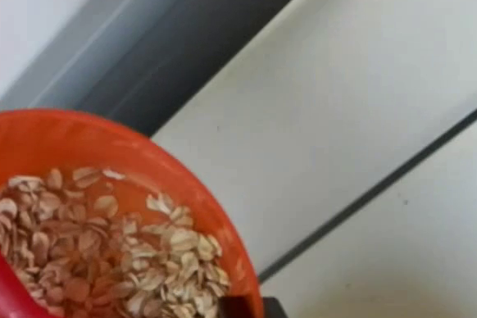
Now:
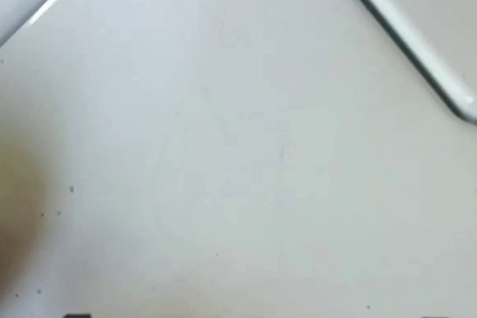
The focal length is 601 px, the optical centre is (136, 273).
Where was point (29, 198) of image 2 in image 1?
out of view
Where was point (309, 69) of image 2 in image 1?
out of view
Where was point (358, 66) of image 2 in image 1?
out of view
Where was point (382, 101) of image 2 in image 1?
out of view
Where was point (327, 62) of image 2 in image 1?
out of view
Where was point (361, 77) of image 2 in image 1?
out of view
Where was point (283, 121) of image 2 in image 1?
out of view
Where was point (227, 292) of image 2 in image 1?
out of view
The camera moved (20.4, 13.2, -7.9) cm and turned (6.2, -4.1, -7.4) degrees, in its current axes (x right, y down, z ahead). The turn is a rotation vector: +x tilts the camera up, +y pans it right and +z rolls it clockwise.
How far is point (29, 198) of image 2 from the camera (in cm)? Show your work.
In image 1: out of view, so can't triangulate
Depth by eye ≈ 32.6 cm
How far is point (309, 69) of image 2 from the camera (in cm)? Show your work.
In image 1: out of view, so can't triangulate
Depth by eye ≈ 26.6 cm
